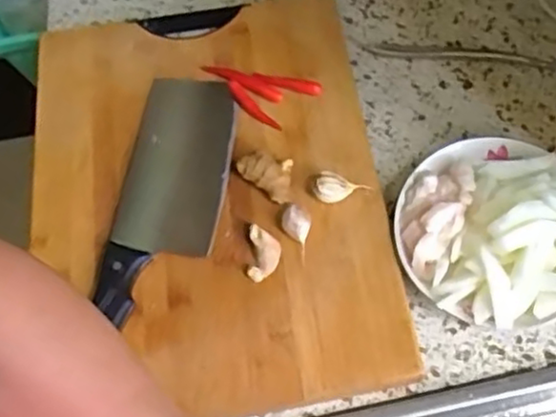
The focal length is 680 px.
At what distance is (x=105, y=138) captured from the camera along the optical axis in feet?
2.101

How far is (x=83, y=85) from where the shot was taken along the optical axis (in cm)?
67.1

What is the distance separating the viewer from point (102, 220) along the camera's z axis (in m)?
0.601

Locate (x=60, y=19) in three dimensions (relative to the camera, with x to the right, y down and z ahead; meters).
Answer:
(-0.225, -0.199, 0.748)

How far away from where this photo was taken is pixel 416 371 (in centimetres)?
50.8

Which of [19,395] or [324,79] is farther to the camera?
[324,79]

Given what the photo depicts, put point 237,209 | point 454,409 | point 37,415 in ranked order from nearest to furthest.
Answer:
point 37,415, point 454,409, point 237,209

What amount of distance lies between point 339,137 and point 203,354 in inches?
8.57

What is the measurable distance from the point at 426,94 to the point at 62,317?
42.3cm

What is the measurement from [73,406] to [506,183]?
0.377 m

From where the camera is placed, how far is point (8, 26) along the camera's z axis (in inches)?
32.79

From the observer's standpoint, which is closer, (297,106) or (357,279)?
(357,279)

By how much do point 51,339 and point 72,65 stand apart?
0.409 m

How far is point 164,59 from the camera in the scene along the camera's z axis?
669mm

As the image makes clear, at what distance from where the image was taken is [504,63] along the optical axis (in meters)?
0.654

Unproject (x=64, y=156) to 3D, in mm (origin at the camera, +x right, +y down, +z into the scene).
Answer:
(-187, -48, 640)

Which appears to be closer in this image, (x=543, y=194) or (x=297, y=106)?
(x=543, y=194)

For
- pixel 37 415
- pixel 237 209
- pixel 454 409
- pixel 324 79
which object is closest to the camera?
pixel 37 415

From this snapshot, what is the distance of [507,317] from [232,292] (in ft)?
0.712

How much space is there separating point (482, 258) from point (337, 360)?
0.137 m

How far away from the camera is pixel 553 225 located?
20.36 inches

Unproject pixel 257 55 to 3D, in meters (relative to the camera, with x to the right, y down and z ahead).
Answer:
(-0.019, -0.148, 0.666)

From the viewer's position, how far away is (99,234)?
59.3cm
